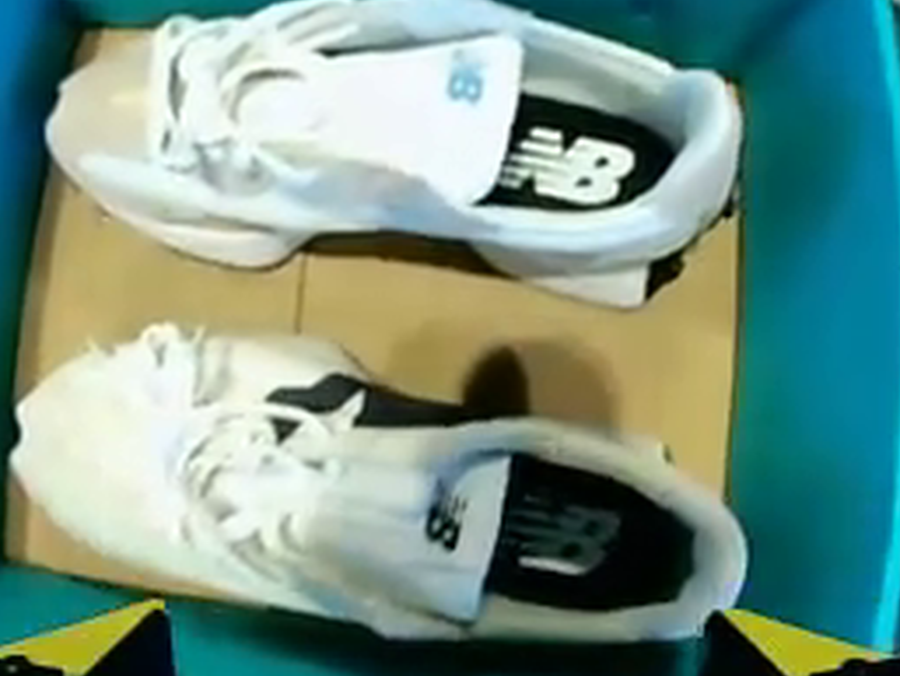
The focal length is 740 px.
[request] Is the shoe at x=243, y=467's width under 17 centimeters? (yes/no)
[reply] Yes
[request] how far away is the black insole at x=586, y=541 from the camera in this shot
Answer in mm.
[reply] About 286 millimeters
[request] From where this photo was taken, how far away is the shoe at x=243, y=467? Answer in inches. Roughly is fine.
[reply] About 9 inches
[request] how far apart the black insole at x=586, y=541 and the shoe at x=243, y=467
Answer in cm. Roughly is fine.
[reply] About 14 centimeters
